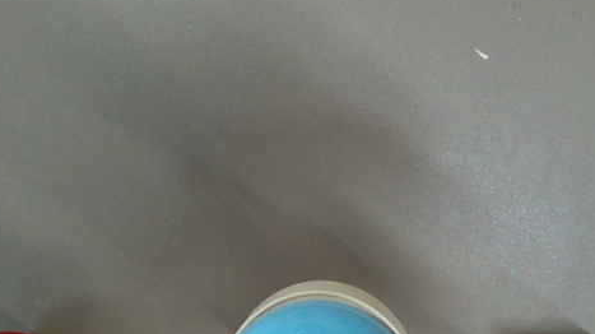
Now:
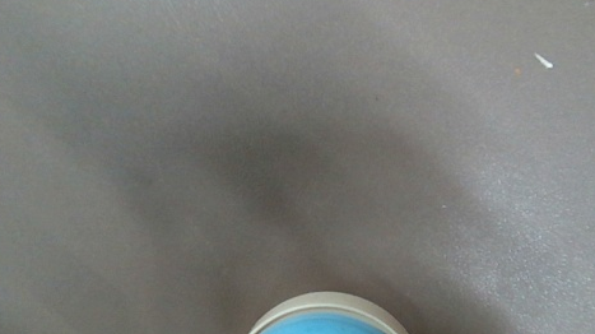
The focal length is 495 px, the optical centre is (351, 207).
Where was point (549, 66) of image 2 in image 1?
[486, 58]
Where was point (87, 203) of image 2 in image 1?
[153, 183]
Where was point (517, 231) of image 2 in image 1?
[471, 179]
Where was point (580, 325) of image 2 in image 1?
[521, 244]
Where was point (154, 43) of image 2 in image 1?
[194, 61]
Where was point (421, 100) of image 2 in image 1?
[394, 88]
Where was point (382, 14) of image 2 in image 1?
[361, 27]
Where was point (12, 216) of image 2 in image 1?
[98, 197]
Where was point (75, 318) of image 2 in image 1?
[152, 269]
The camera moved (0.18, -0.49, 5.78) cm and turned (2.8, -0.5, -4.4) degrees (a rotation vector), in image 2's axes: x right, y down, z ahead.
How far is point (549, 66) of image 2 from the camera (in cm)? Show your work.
Same point in image 1: (486, 58)
Lens distortion: small
Without the rotation = (486, 58) rotated by (-2.8, 0.5, 4.4) degrees = (499, 94)
Shift in x = 499 - 549 = -50 px
Pixels from centre = 499 - 351 = 148 px
Depth = (focal length * move right - pixels from centre * move ahead) / shift = (495 * 0.18 - 148 * 5.78) / (-50) = (89.1 - 855.44) / (-50) = -766.34 / (-50) = 15.3 cm
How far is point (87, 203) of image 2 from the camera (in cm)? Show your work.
Same point in image 1: (153, 183)
Lens distortion: small
Without the rotation = (153, 183) rotated by (-2.8, 0.5, 4.4) degrees = (160, 192)
Shift in x = 160 - 87 = 73 px
Pixels from centre = 160 - 351 = -191 px
Depth = (focal length * move right - pixels from centre * move ahead) / shift = (495 * 0.18 - (-191) * 5.78) / 73 = (89.1 - (-1103.98)) / 73 = 1193.08 / 73 = 16.3 cm
